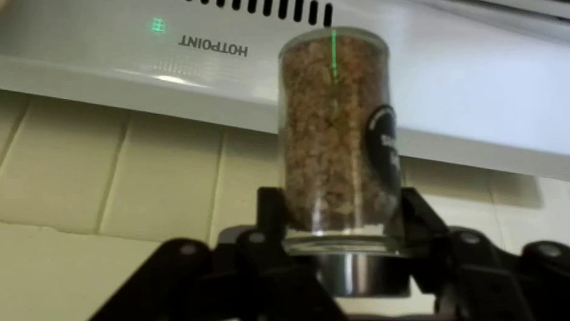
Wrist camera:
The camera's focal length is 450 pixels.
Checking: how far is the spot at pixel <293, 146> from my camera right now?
That's 15.6 centimeters.

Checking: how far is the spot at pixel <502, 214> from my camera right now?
That's 40.8 centimeters.

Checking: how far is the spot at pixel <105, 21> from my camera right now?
That's 28.4 centimeters.

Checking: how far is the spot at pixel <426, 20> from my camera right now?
That's 34.1 centimeters.

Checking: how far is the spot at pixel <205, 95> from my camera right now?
That's 29.1 centimeters.

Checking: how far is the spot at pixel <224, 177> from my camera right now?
That's 36.8 centimeters.

